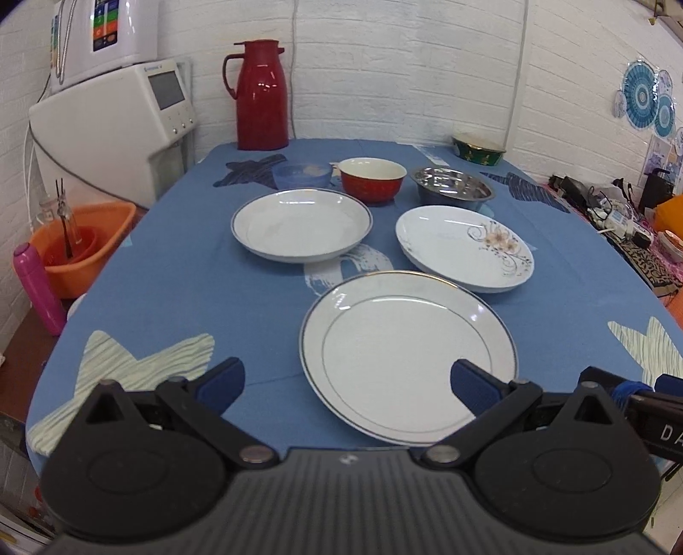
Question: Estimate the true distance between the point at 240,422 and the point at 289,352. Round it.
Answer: I'd say 8 cm.

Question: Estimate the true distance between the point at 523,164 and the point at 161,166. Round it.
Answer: I'd say 112 cm.

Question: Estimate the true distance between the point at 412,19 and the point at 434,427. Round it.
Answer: I'd say 93 cm.

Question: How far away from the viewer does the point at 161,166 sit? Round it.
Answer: Looks like 66 cm.

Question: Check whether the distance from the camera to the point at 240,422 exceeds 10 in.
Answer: Nope.

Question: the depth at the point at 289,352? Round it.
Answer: Estimated at 26 cm.

